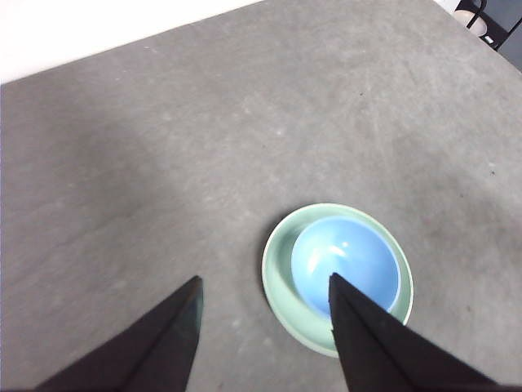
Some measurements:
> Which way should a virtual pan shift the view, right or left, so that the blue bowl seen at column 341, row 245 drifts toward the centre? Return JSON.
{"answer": "right"}
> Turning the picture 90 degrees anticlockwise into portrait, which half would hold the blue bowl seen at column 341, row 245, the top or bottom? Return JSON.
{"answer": "top"}
